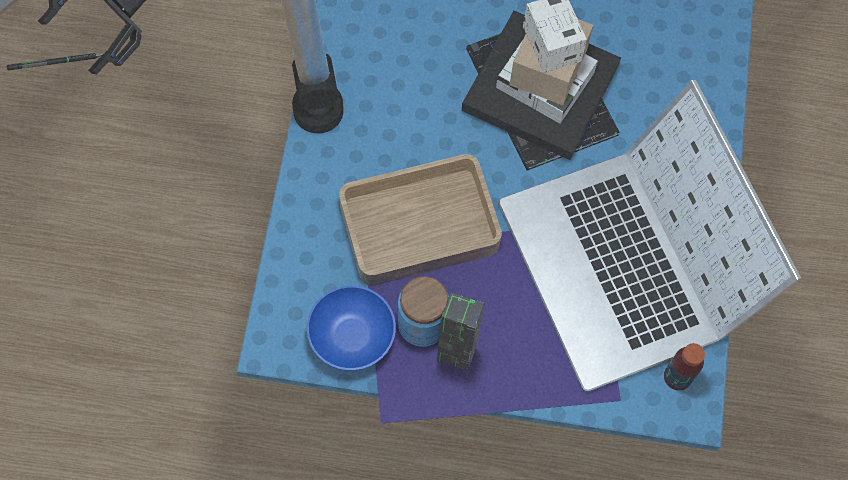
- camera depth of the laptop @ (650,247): 2.06 m
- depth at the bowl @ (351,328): 2.01 m
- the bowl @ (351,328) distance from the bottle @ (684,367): 0.49 m
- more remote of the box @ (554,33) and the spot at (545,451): The spot at (545,451)
